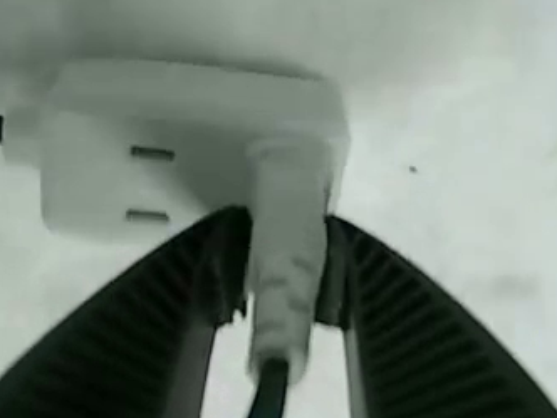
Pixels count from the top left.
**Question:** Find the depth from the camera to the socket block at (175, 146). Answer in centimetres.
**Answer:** 12.5 cm

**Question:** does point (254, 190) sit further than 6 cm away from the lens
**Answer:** yes

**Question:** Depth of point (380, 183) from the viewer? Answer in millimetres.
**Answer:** 138 mm

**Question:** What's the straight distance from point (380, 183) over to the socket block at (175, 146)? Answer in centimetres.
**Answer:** 3.9 cm

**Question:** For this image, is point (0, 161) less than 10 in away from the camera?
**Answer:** yes

